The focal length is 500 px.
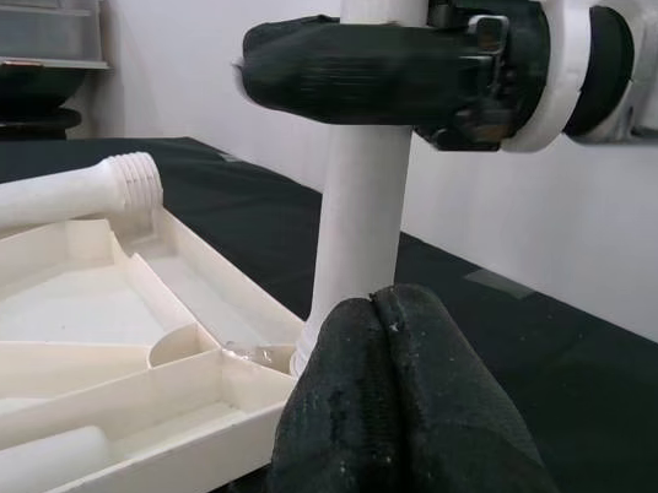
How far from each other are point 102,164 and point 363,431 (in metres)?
0.42

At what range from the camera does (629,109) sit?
0.19 meters

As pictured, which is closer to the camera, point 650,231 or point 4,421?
point 4,421

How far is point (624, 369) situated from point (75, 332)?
383mm

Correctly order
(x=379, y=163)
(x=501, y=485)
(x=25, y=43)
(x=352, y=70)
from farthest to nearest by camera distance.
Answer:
(x=25, y=43)
(x=379, y=163)
(x=352, y=70)
(x=501, y=485)

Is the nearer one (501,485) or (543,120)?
(501,485)

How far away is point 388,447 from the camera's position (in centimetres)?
6.0

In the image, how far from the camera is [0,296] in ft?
1.13

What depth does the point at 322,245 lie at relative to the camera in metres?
0.23

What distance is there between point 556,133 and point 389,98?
0.07 metres

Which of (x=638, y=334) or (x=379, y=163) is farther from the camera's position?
(x=638, y=334)

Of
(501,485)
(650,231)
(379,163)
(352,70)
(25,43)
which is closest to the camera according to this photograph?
(501,485)

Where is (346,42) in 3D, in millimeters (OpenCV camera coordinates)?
(6, -62, 151)

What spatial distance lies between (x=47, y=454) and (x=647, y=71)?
277mm

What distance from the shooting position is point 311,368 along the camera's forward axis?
0.245 feet

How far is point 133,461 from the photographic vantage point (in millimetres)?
185

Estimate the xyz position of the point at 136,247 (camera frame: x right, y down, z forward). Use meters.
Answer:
(-0.165, 0.000, 0.428)

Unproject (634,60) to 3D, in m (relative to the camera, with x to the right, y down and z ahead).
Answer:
(0.112, -0.068, 0.178)

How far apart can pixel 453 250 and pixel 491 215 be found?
5.9cm

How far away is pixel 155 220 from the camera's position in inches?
17.36

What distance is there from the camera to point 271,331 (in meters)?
0.32

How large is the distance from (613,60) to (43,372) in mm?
291

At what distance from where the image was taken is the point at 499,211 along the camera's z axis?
47.6 cm
